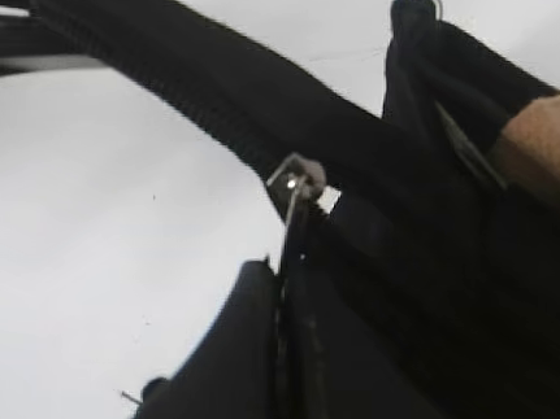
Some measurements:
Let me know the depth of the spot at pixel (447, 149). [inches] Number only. 5.7
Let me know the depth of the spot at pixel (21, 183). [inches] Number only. 14.1
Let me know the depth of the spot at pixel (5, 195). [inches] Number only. 14.1
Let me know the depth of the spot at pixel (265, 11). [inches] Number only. 13.4
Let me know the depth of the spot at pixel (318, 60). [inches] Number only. 13.0
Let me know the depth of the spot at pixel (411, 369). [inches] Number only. 5.3
